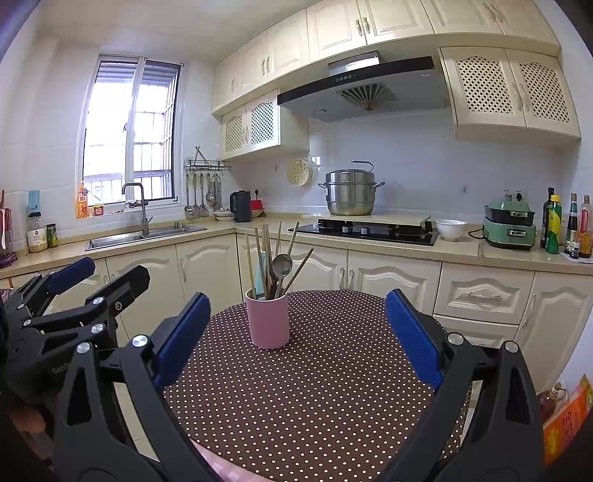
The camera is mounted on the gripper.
| Euclidean the metal spoon at (281, 263)–the brown polka-dot cloth at (314, 389) | 23.8 cm. |
| range the surface at (313, 55) to the surface at (335, 180) | 77.8 cm. |
| farther from camera (the metal spoon at (281, 263) vs the brown polka-dot cloth at (314, 389)) | The metal spoon. |
| depth difference (the surface at (313, 55) farther than the pink cup at (268, 320)) | 66.4 cm. |
| the pink cup at (268, 320)–the surface at (180, 108) distance | 197.5 cm. |
| the surface at (425, 295) ↔ the surface at (202, 383) distance | 80.4 cm. |
| distance from the surface at (402, 399) to the surface at (209, 266) | 129.7 cm. |
